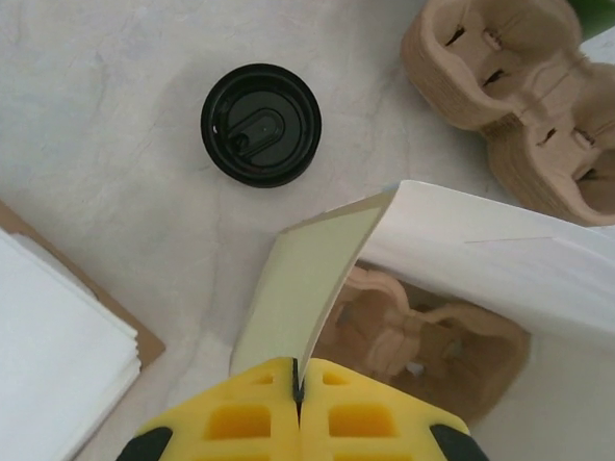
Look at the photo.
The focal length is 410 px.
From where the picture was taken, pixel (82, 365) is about 281 millimetres away.
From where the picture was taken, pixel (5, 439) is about 276 millimetres away.
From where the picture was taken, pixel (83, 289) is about 289 millimetres away.
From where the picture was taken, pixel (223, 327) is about 350 millimetres away.
